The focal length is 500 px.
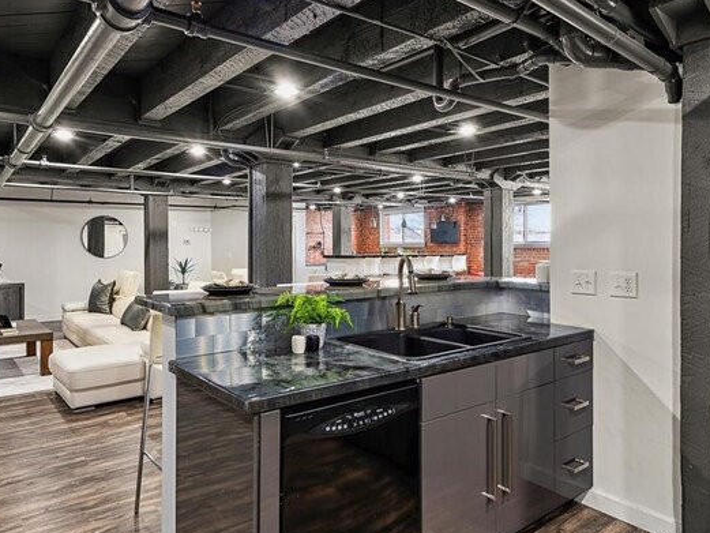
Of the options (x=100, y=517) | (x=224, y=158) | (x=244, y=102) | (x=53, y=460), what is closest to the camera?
(x=100, y=517)

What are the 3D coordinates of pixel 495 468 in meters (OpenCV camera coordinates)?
(0.61, 0.88, 2.22)

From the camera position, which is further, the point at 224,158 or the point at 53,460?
the point at 224,158

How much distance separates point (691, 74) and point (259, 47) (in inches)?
71.6

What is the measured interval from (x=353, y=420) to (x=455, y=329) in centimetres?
132

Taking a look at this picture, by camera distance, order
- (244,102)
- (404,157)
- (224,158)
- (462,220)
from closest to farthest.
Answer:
(244,102)
(224,158)
(404,157)
(462,220)

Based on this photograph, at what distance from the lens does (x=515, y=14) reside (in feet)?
6.11

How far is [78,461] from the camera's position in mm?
3259

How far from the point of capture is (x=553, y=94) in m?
2.88

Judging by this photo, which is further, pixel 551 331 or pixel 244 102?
pixel 244 102

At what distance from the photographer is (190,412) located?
1895mm

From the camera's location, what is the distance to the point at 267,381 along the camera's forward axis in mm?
1733

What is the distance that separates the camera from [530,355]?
2.42m

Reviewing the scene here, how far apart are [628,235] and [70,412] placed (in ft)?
14.5

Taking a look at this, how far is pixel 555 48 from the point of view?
2232mm

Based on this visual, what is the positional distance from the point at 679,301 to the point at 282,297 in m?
1.83

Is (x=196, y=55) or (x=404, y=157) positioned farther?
(x=404, y=157)

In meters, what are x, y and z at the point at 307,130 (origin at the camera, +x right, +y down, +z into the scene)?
(-0.43, -1.23, 4.51)

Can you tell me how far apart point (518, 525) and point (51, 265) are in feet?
31.1

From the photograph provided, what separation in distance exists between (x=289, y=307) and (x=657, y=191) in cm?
186

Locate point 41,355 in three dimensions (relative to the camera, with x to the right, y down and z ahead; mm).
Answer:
(-3481, 984, 5402)

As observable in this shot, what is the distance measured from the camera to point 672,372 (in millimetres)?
2453

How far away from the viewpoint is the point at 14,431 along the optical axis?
3758 millimetres
